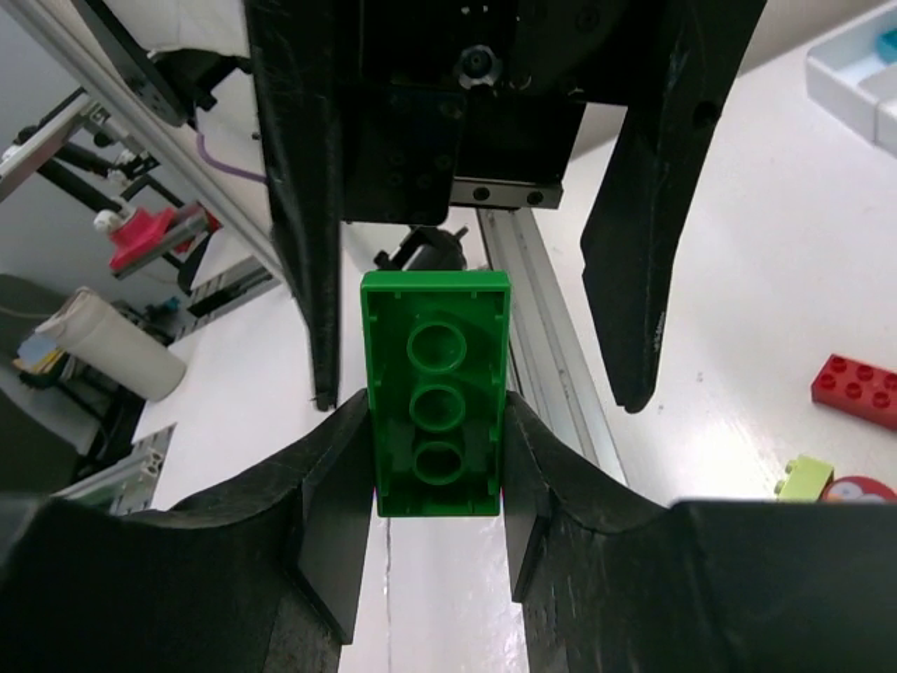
Q1. If something is placed just right of the red lego near 851,386 in the picture, is it on the side of the red lego near 851,386 that faces the long green brick near 435,323?
A1. No

Q2. If a flashlight at the long green brick near 435,323 were aimed straight at the red lego near 851,386, which way across the photo would its beam point, left or right?
A2. Right

Q3. Would an on-camera flash light the red lego near 851,386 less strongly than the long green brick near 435,323?
A3. Yes

